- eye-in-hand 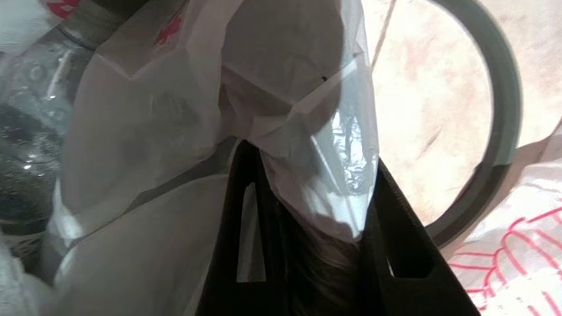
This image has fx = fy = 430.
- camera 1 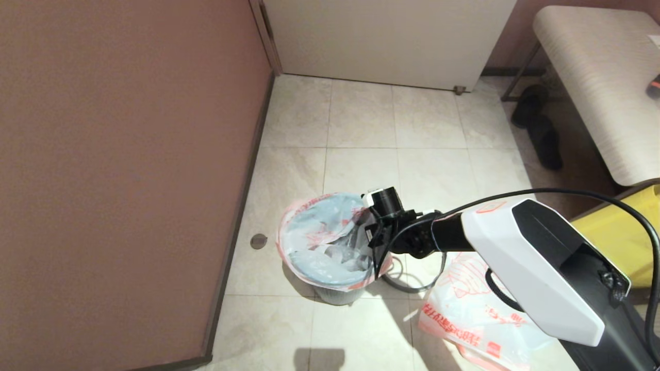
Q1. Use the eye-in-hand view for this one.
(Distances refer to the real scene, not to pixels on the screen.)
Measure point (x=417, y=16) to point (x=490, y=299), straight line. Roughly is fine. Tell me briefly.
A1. I get 9 inches.

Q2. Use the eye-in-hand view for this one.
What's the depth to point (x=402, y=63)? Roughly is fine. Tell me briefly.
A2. Estimated at 13 inches.

